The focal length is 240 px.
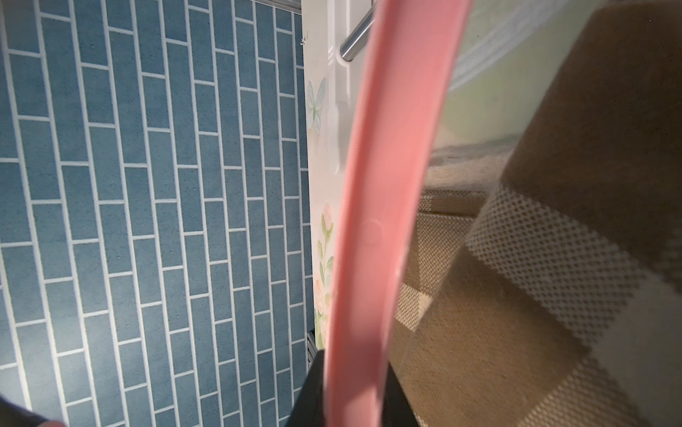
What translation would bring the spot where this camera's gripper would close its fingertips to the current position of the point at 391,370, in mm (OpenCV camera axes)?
(15, -5, -17)

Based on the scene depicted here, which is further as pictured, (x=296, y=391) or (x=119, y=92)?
(x=296, y=391)

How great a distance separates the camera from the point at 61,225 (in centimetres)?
40.6

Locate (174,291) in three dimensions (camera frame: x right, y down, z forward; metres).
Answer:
(-0.346, 0.134, 0.486)

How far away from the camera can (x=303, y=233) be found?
590mm

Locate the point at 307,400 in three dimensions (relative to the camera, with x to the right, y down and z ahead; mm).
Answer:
(-10, 46, 66)

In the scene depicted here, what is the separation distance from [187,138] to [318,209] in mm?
288

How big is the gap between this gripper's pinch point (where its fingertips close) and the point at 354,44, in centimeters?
24.4

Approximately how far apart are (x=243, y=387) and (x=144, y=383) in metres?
0.194

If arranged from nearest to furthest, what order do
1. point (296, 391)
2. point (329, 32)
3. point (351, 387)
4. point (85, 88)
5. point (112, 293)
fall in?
1. point (351, 387)
2. point (329, 32)
3. point (85, 88)
4. point (112, 293)
5. point (296, 391)

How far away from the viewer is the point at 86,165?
41.2 cm

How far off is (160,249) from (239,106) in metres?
0.313

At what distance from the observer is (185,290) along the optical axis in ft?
1.622

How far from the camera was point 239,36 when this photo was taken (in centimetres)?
49.1

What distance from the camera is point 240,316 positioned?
0.547 metres

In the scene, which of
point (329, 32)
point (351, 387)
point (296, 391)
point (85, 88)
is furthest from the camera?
point (296, 391)

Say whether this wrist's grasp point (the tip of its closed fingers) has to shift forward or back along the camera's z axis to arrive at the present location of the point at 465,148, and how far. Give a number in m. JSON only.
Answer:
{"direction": "forward", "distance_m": 0.067}

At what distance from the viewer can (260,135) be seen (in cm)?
52.8

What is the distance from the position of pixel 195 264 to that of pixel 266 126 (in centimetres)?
31.4

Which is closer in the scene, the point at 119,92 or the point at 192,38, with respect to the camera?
the point at 119,92

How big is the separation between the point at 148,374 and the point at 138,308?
131mm

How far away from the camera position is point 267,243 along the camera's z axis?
556 millimetres

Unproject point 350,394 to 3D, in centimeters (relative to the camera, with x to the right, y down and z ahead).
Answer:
(0.2, 4.3, 6.3)

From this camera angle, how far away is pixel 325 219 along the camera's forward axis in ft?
1.428

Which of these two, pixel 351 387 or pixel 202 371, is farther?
pixel 202 371

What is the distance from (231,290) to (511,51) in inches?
22.66

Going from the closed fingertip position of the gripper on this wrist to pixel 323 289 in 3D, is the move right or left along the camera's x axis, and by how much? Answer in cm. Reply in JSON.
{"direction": "left", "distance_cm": 4.3}
